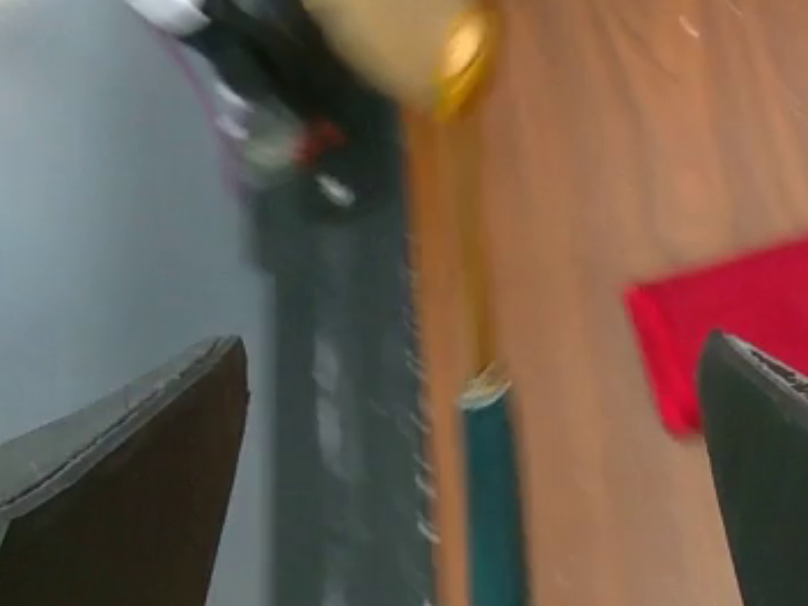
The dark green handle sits 5.4 cm from the gripper's fingertips.
